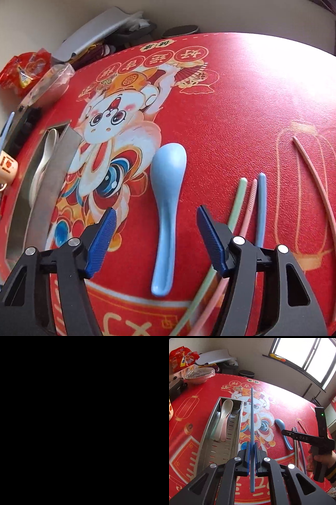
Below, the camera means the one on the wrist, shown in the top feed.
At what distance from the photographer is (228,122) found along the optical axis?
16.4cm

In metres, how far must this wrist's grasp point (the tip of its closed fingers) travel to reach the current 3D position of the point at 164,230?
0.016

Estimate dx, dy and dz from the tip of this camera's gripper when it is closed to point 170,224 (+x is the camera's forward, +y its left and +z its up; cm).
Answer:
(0.3, -1.2, -0.9)

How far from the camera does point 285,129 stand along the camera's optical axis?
0.453ft

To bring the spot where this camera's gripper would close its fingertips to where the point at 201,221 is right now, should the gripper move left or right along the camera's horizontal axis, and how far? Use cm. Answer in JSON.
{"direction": "right", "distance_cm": 3.3}

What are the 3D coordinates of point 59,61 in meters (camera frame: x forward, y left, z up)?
(0.561, 0.563, 0.586)

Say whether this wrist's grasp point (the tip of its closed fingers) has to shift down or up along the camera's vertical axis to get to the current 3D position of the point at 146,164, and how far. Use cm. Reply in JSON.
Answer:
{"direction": "up", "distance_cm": 4.4}

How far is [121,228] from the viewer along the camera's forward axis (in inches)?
5.86

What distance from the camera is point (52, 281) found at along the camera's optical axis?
0.453ft

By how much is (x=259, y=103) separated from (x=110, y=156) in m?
0.203

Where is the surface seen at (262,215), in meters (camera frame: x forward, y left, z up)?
(0.110, -0.078, -0.037)

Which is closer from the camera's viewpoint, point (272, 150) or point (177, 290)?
point (177, 290)

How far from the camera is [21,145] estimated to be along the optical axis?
368 millimetres

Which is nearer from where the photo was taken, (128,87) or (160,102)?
(160,102)

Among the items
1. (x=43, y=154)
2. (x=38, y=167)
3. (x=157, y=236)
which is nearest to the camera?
(x=157, y=236)

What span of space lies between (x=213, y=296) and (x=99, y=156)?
0.209 metres

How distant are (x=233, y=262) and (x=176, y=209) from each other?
7.8cm

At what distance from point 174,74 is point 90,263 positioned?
0.897 ft

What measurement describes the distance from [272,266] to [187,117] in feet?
0.561

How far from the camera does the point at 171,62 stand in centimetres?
26.1

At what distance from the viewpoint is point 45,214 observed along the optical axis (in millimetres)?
173

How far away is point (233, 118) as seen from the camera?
0.541 feet

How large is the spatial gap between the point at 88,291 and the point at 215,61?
382mm

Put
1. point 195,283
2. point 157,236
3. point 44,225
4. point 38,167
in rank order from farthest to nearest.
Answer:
point 38,167 > point 44,225 > point 157,236 > point 195,283

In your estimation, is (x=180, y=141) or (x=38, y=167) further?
(x=38, y=167)

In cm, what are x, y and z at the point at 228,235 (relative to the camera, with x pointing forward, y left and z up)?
(8.2, -3.6, -3.9)

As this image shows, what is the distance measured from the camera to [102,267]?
0.134m
